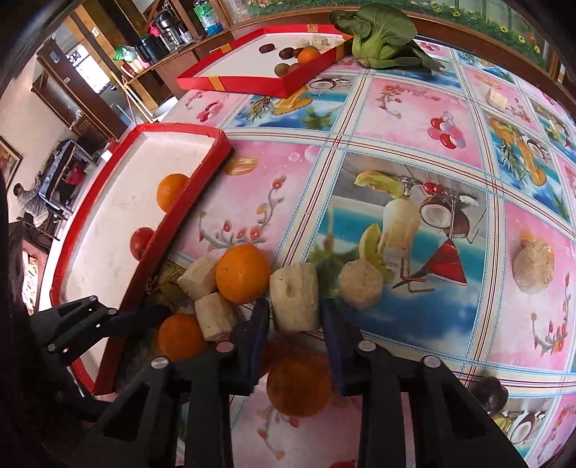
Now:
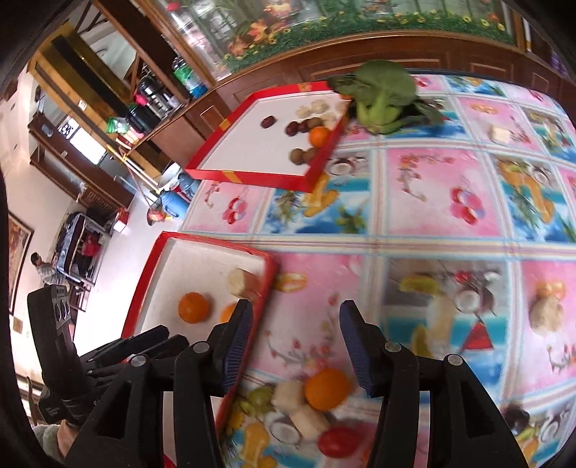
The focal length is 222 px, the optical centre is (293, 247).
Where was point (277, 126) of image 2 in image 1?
[274, 52]
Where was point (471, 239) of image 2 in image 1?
[446, 159]
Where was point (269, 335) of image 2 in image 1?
[203, 216]
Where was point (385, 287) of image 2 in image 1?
[337, 176]
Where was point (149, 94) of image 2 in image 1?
[164, 26]
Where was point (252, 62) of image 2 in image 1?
[274, 11]
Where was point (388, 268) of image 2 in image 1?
[345, 160]
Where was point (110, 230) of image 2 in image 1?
[97, 159]
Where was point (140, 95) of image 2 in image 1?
[155, 27]
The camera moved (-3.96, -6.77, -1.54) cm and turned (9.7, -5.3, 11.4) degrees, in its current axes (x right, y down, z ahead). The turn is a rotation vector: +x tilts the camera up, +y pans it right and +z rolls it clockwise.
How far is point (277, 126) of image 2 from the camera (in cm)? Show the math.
In image 1: (274, 52)
Lens distortion: too large to triangulate
Depth ≈ 35.4 cm
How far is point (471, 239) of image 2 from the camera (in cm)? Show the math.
In image 1: (446, 159)
Lens distortion: too large to triangulate
Depth ≈ 16.0 cm
